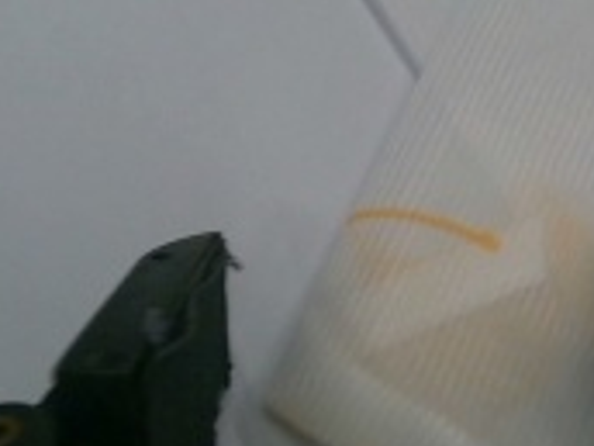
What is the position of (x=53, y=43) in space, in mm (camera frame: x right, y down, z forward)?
(-47, -35, 154)

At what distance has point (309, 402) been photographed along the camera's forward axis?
4.79 inches

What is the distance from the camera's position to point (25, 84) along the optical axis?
15.1 cm

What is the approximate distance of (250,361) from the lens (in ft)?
0.412

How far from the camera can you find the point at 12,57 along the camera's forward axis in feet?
0.503

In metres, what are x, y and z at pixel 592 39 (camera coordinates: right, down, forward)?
(0.058, -0.036, 0.143)

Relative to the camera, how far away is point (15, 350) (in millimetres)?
130

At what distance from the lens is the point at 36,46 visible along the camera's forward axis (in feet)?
0.505

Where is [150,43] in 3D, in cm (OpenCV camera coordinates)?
(-2.8, -3.5, 15.2)

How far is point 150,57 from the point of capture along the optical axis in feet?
0.495

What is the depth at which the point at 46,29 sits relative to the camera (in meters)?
0.155

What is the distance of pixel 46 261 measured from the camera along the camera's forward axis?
0.136m
